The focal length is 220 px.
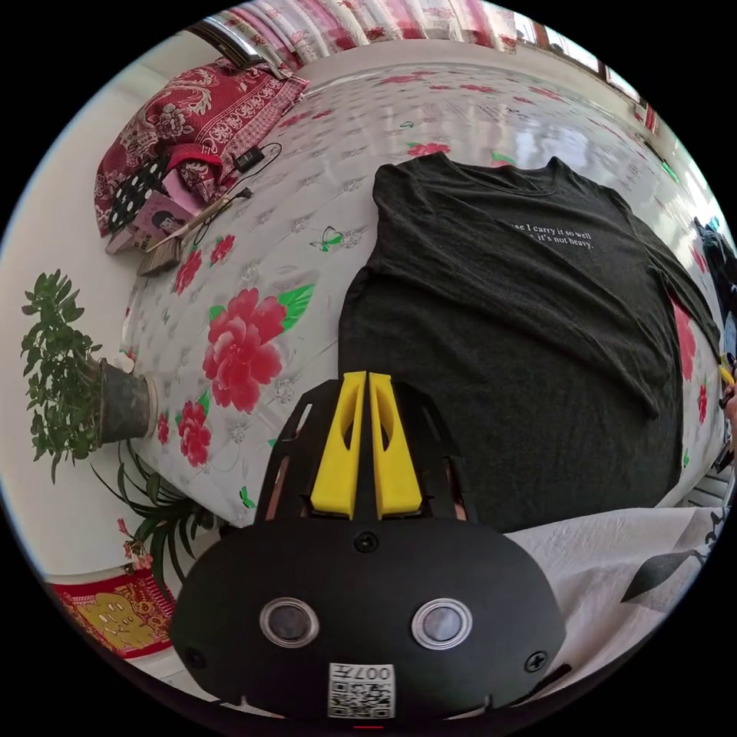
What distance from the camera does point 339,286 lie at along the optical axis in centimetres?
26.8

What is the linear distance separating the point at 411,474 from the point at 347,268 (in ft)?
0.889

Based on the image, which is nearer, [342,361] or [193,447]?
[342,361]

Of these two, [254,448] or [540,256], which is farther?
[254,448]

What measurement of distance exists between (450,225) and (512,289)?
0.118m

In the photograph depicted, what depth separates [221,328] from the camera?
1.066ft

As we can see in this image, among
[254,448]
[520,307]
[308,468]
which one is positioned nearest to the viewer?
[308,468]

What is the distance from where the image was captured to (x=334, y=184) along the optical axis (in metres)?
0.305

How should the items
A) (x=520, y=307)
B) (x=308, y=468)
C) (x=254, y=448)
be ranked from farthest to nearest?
(x=254, y=448)
(x=520, y=307)
(x=308, y=468)

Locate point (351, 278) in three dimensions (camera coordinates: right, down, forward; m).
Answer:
(-0.024, -0.125, 0.264)

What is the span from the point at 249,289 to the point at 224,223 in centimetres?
30.5

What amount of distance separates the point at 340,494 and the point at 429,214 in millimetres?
327

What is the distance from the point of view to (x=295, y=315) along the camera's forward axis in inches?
11.04

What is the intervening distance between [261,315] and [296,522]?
31.8 cm

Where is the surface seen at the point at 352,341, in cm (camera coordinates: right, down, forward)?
(-2.0, -3.8, 24.5)

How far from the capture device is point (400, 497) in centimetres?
6.2

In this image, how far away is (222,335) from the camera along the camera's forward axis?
12.68 inches

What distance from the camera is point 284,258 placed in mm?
304

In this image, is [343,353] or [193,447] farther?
[193,447]

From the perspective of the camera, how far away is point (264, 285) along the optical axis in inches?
12.07

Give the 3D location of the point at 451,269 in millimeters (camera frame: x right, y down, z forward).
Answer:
(91, -117, 216)

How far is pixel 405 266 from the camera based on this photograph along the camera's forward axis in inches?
9.14

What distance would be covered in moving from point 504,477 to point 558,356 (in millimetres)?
144
